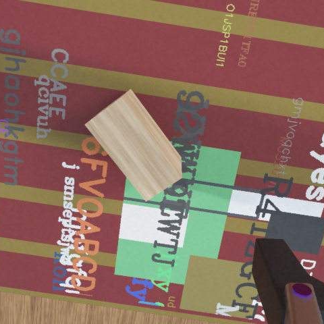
Work out how far the point at [102, 291] is from the camera's viewpoint.
Approximately 29.4 centimetres
Please report the distance between the lens and the block near [137, 145].
Approximately 21.0 centimetres
Looking at this photo, would you say the point at [173, 273] is nearer to the camera than the point at [125, 129]? Yes or no?
No
what depth is the point at [218, 319] at
Approximately 29.8 centimetres
Distance of the point at [22, 251] relative to the block near [137, 145]?
Approximately 14.8 centimetres
What is the range offset of the point at [302, 221] behind the point at [321, 18]?
Approximately 4.4 centimetres
the depth at the point at [22, 251]?
Approximately 28.6 centimetres
Say how far the point at [218, 319] is from the point at [102, 291].
Approximately 10.0 centimetres
